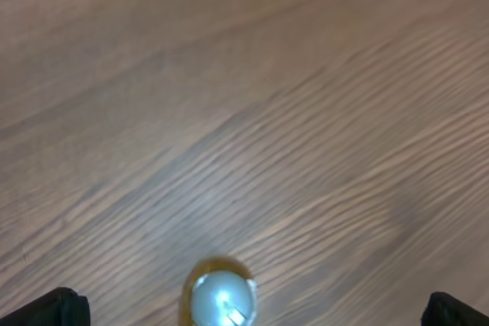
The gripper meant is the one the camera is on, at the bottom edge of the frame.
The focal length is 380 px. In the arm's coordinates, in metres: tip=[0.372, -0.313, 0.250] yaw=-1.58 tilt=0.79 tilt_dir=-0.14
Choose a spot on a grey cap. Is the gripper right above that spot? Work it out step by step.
Grey cap: pixel (222, 304)
Going straight down, the gripper lands at: (220, 307)
Offset right in the picture ≈ 0.000 m
Offset up in the picture ≈ 0.002 m
Picture right, in the arm's axes = (cos(yaw), sin(yaw)) = (cos(-1.58), sin(-1.58)) = (-0.009, -1.000)
Picture up, in the arm's axes = (-sin(yaw), cos(yaw)) = (1.000, -0.009)
Move = offset right * picture right + offset up * picture up = 0.000 * (-0.009, -1.000) + 0.002 * (1.000, -0.009) = (0.002, 0.000) m
New position = tip + move = (0.372, -0.313) + (0.002, 0.000) = (0.374, -0.313) m
Length of the move = sqrt(0.002^2 + 0.000^2) = 0.002 m
Lined up (within 0.02 m)? 0.002 < 0.02, so yes
